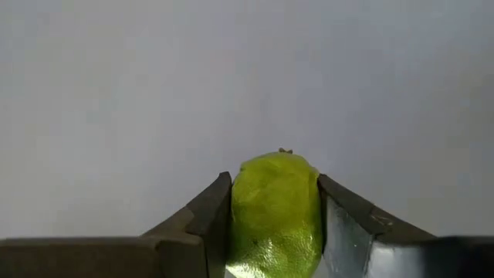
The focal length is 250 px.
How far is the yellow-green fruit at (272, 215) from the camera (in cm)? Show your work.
Real size ≈ 3.2 cm
Opposite edges: (231, 215), (319, 215)
Size in pixels = 319 − 231 = 88 px
Distance = focal length × real size / size in pixels = 250 × 3.2 / 88 = 9.1 cm
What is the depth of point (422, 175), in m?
0.159
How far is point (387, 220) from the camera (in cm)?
6.5
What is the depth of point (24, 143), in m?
0.145
